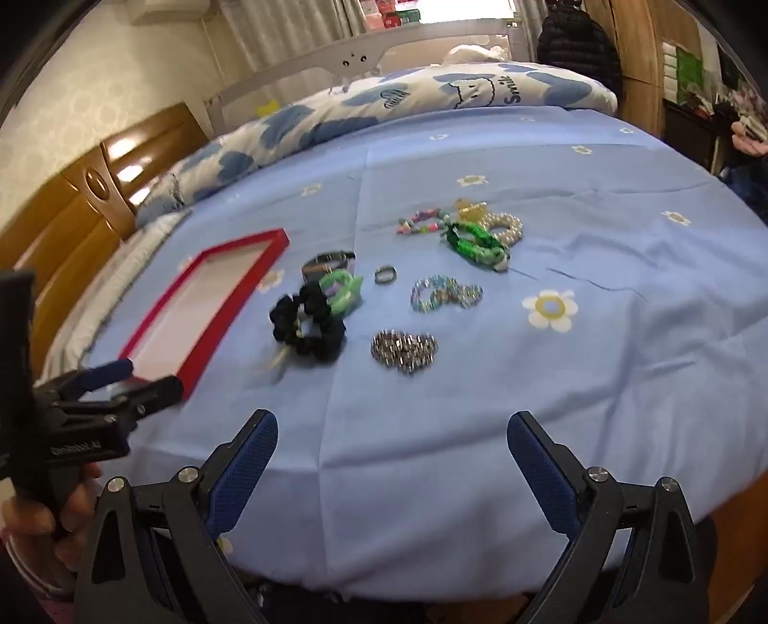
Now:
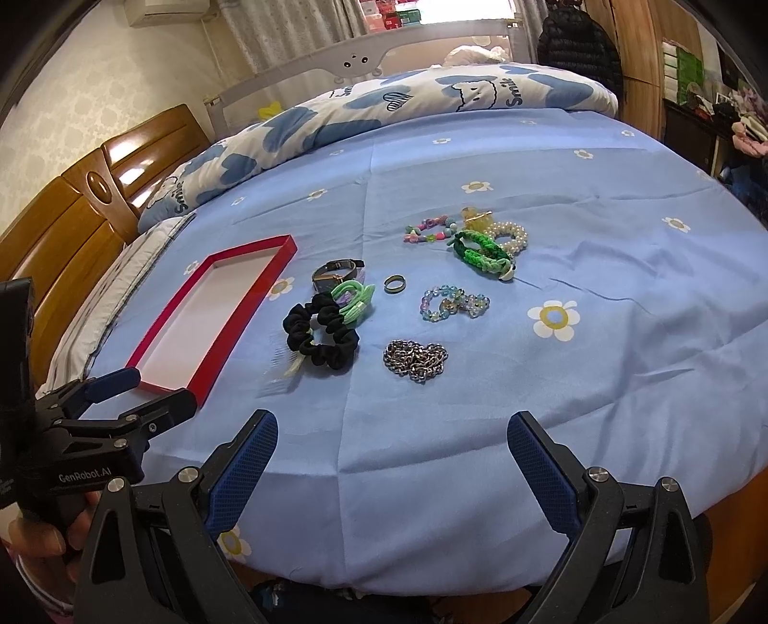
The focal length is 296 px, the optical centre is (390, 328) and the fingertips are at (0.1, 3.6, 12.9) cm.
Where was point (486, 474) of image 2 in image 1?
[480, 472]
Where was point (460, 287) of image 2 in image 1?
[452, 277]
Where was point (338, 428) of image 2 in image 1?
[320, 422]
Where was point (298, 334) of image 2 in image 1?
[285, 326]
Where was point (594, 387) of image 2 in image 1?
[593, 380]
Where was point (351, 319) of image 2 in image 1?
[338, 311]
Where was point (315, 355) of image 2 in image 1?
[300, 346]
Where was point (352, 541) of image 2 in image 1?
[334, 541]
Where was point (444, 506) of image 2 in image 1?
[434, 506]
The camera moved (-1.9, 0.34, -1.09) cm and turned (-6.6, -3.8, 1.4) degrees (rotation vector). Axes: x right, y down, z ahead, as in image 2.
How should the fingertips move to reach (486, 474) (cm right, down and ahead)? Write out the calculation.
Match in image 1: (480, 472)
Lens distortion: too large to triangulate
Depth by eye ≈ 16.3 cm
Right of the camera ≈ 6.1 cm
Down from the camera ≈ 9.1 cm
Offset = (right, down, depth) − fingertips = (6.1, 9.1, 16.3) − (0.1, 3.6, 12.9) = (6.0, 5.5, 3.4) cm
Between the fingers? no
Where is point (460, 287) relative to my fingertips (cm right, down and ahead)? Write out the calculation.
Match in image 1: (452, 277)
Lens distortion: too large to triangulate
Depth by eye ≈ 28.6 cm
Right of the camera ≈ 7.0 cm
Down from the camera ≈ -4.2 cm
Offset = (right, down, depth) − fingertips = (7.0, -4.2, 28.6) − (0.1, 3.6, 12.9) = (6.9, -7.8, 15.7) cm
Between the fingers? no
